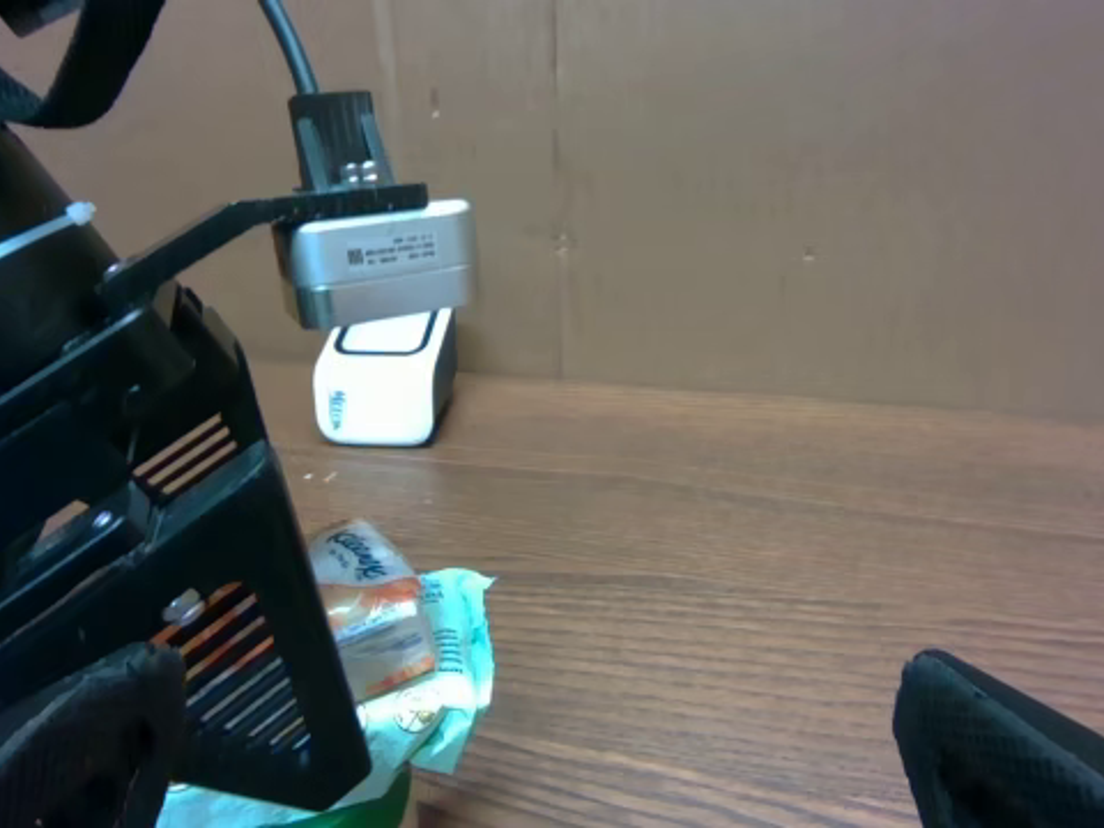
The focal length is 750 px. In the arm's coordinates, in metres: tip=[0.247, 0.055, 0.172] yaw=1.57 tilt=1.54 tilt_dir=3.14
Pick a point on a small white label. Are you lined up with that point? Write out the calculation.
Small white label: pixel (399, 249)
Going straight down, the gripper lands: below the picture
Error right in the picture: about -0.029 m
Error up in the picture: about 0.086 m
Picture right, in the arm's axes = (cos(yaw), sin(yaw)) = (cos(1.57), sin(1.57)) = (0.001, 1.000)
Picture up, in the arm's axes = (-sin(yaw), cos(yaw)) = (-1.000, 0.001)
Move = error right * picture right + error up * picture up = -0.029 * (0.001, 1.000) + 0.086 * (-1.000, 0.001) = (-0.086, -0.029) m
Target = tip + move = (0.247, 0.055) + (-0.086, -0.029) = (0.161, 0.026) m
Length of the move = sqrt((-0.086)^2 + (-0.029)^2) = 0.091 m
Lined up (within 0.02 m)? 0.091 >= 0.02, so no
